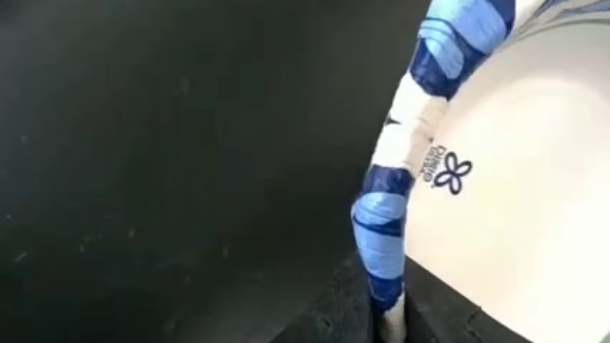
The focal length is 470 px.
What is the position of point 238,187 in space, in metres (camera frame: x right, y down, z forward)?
(-0.033, 0.008, 0.233)

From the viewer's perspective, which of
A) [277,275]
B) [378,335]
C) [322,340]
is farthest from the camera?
[277,275]

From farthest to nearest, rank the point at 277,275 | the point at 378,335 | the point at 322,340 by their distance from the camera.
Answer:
the point at 277,275 > the point at 378,335 > the point at 322,340

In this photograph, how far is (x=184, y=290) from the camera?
0.762ft

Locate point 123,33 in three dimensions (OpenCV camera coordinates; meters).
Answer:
(-0.089, -0.068, 0.237)

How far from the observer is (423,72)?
74 millimetres

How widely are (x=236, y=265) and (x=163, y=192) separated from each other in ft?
0.17

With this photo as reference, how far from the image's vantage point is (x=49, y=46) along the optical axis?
23.8 cm

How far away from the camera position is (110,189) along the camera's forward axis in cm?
23.5

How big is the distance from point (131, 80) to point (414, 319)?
20.5 centimetres

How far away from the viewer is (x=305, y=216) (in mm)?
231

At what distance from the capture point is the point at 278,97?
0.23m

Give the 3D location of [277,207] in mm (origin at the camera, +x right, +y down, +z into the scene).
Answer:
(-13, 18, 232)

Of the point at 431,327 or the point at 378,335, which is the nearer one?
the point at 431,327

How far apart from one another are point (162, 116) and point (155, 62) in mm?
27

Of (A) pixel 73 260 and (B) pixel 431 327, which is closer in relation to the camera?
(B) pixel 431 327

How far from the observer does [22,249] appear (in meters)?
0.24

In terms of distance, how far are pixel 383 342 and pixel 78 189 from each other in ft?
0.65

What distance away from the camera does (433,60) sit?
74 mm

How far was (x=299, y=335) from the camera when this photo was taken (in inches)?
2.58

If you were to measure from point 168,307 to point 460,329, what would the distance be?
0.20 m

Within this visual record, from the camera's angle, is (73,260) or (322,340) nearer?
(322,340)

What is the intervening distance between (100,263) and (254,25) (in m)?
0.14
